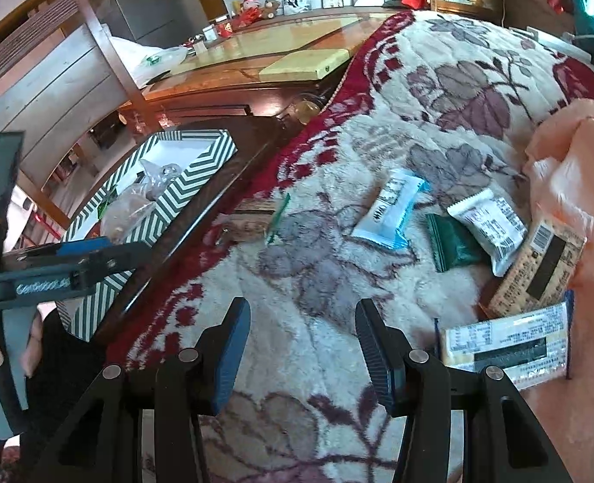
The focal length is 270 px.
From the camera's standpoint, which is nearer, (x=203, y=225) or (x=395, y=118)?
(x=203, y=225)

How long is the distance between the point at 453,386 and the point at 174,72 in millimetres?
1371

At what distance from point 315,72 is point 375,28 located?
45.7 cm

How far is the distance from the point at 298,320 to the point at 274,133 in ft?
0.91

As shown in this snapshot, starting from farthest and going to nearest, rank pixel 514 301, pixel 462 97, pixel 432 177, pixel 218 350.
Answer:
pixel 462 97, pixel 432 177, pixel 514 301, pixel 218 350

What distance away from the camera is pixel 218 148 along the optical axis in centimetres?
32.6

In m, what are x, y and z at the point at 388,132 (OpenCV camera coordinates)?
(0.118, -0.140, 0.312)

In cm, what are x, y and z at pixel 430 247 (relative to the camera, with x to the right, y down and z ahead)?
(11.5, 0.5, 21.2)

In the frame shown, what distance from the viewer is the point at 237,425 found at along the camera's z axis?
166 millimetres

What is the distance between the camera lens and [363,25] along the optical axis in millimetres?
693

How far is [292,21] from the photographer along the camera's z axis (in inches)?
40.75

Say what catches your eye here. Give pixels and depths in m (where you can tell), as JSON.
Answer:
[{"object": "white packet", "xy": [490, 223], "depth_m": 0.181}, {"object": "striped box", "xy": [166, 192], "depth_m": 0.282}, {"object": "flowered blanket", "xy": [305, 288], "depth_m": 0.209}, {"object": "tan packet", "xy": [538, 269]}, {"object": "blue-white packet", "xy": [388, 212], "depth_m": 0.214}, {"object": "green packet", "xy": [453, 243], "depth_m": 0.201}]

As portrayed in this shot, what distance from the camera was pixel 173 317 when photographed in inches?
9.58

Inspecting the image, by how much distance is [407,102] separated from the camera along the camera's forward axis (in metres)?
0.36

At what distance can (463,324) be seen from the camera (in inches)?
6.74

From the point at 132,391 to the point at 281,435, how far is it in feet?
0.46

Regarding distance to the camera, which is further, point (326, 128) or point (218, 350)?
point (326, 128)

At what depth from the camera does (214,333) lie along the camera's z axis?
0.09m
